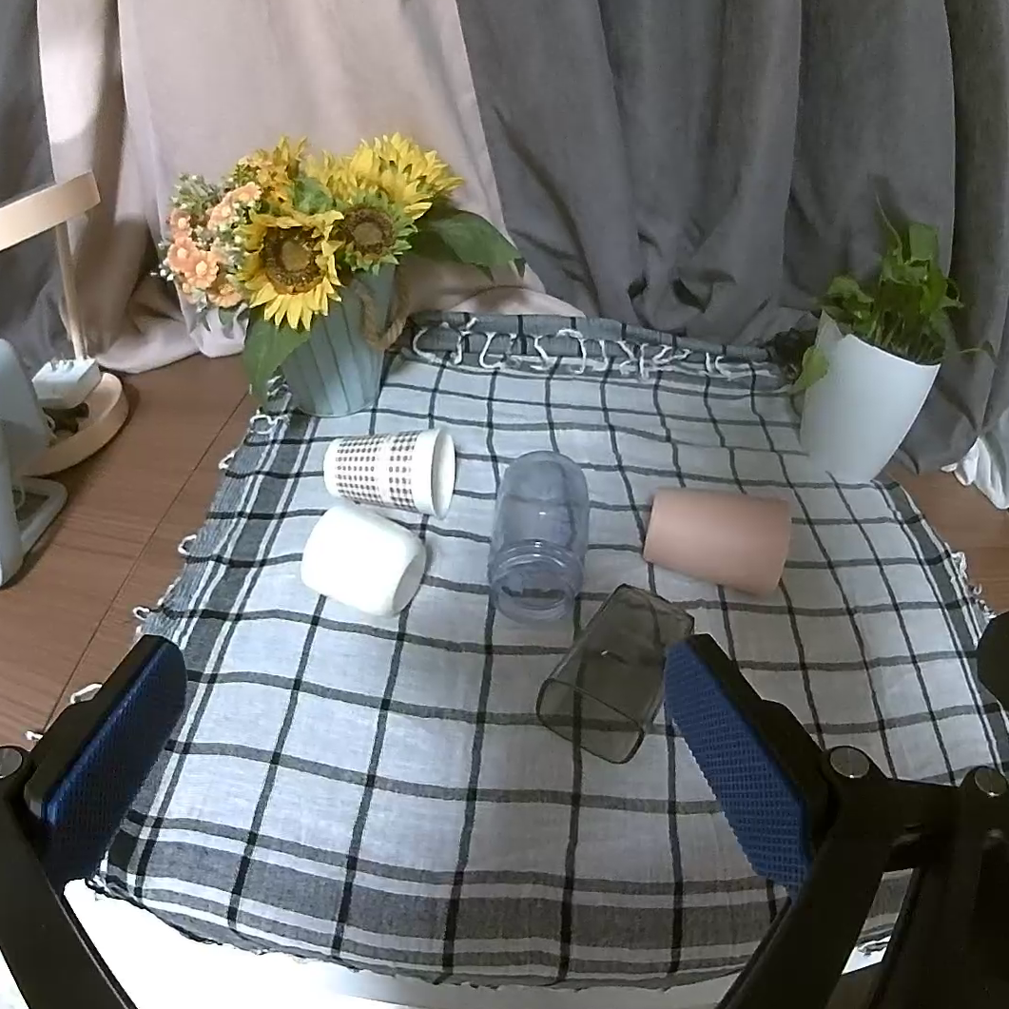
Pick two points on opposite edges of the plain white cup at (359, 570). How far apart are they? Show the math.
Real size ≈ 6.3 cm
Endpoints: (345, 604), (382, 516)
Size in the image = √((382 - 345)² + (604 - 516)²) = 95 px
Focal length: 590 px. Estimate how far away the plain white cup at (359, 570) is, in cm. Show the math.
Distance = focal length · real size / size in the image = 590 · 6.3 / 95 = 39.1 cm
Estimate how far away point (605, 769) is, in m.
0.301
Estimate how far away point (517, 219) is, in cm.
63.9
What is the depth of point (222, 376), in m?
0.683
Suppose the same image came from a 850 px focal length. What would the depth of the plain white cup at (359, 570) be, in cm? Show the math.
Distance = focal length · real size / size in the image = 850 · 6.3 / 95 = 56.4 cm
